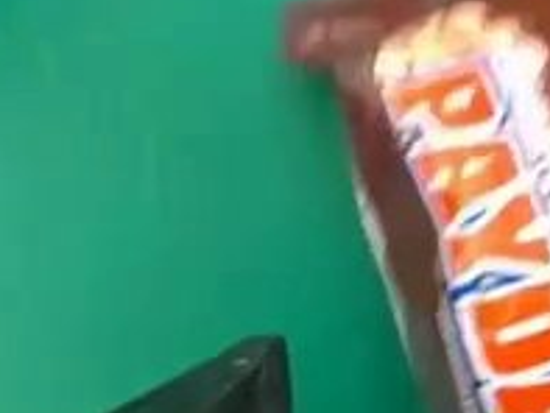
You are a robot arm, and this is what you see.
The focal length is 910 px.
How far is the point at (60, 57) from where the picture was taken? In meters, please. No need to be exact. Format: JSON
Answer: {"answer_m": 0.15}
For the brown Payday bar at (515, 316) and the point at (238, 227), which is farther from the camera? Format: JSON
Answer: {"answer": "point at (238, 227)"}
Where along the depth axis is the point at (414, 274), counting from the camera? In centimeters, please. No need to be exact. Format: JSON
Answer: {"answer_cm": 12}
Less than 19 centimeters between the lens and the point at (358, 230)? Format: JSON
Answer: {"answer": true}
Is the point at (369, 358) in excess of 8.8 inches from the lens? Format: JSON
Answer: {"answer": false}
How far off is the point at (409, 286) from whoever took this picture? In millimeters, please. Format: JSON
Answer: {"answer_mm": 118}
